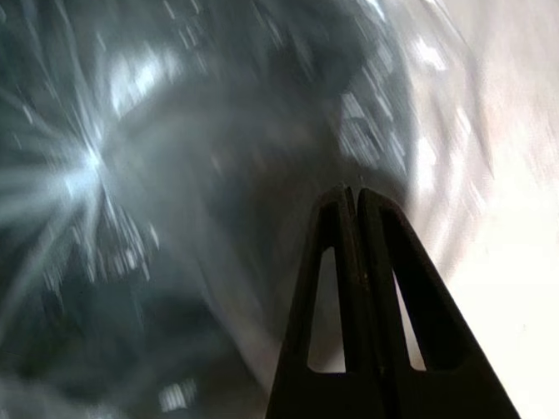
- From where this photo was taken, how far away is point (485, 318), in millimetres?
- Close to 507mm.
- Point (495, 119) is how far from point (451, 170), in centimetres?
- About 6.3cm.
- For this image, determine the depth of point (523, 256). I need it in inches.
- About 19.8in from the camera.
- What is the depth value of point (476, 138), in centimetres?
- Point (476, 138) sits about 49.0cm away.
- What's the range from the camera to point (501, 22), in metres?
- It's roughly 0.487m from the lens.
